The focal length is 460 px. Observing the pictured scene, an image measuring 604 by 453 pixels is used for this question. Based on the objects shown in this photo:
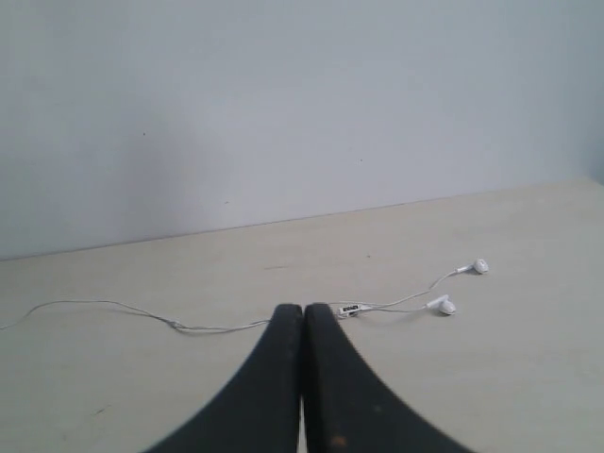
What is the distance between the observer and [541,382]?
0.374 m

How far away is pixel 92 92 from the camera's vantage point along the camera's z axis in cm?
65.6

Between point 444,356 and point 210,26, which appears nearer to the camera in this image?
point 444,356

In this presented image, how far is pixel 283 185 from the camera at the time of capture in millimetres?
711

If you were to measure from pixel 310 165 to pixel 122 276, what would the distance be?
0.305m

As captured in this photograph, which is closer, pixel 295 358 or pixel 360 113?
pixel 295 358

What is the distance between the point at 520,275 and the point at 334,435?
0.510 metres

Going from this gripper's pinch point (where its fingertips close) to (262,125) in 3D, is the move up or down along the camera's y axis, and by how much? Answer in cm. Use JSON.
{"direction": "up", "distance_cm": 15.2}

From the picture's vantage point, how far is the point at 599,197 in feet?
2.181

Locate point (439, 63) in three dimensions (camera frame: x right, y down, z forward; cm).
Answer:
(18.8, -19.6, 63.4)

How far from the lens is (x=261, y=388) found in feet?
0.255

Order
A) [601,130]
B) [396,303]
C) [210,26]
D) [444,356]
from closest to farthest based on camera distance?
[444,356]
[396,303]
[210,26]
[601,130]

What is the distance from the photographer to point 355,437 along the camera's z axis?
64mm

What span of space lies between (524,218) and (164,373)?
493mm

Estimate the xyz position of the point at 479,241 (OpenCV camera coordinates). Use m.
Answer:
(0.227, 0.041, 0.592)

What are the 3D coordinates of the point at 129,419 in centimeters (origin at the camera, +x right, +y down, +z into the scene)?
(-14.2, 17.6, 39.2)

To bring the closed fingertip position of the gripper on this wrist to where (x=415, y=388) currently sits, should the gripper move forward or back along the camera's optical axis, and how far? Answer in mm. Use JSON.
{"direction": "forward", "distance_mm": 264}

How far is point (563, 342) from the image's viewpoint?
0.413m

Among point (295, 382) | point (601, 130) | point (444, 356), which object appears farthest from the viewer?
point (601, 130)

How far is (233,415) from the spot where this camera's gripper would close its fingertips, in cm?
5.2

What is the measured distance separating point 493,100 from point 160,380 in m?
0.554

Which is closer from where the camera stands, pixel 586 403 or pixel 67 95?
pixel 586 403

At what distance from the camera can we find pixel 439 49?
626 millimetres

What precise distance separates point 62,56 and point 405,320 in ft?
1.832

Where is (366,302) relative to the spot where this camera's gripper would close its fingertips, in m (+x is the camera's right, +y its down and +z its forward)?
(0.070, 0.068, 0.382)

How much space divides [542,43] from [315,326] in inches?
25.92

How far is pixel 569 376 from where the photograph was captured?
37.7 centimetres
